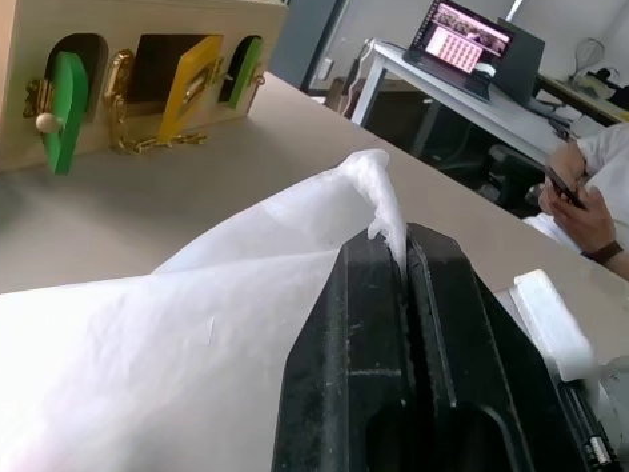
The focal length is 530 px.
**Question:** Which is closer to where the photo was taken from, pixel (628, 432) or pixel (339, 150)?
**Answer:** pixel (628, 432)

**Question:** Find the depth of pixel (325, 291). In inches, please. Round it. Say it as you would aloud.
**Answer:** three inches

**Question:** What's the z-distance of pixel (209, 98) from the camera, in inches? Round it. Say it as you would aloud.
**Answer:** nineteen inches

**Question:** Compute the depth of pixel (619, 211) in camera coordinates. In inches, please. Round it. Say it as you would aloud.
**Answer:** forty-one inches

